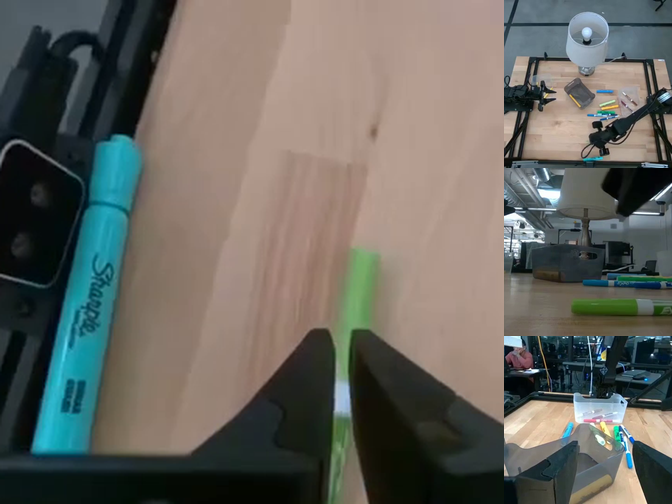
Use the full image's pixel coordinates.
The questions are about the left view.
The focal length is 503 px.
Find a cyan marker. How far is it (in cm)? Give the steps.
Position in the image: (86, 304)
Opposite edges: (65, 291), (116, 301)
Apparent size = √((116 − 65)² + (301 − 291)²) = 52 px
Actual size ≈ 1.8 cm
Distance = focal length × actual size ÷ apparent size = 503 × 1.8 ÷ 52 = 17.4 cm
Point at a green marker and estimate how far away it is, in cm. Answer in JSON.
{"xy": [360, 289], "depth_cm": 18.5}
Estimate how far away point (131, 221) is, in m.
0.200
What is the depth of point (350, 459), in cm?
17.3
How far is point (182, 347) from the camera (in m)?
0.187
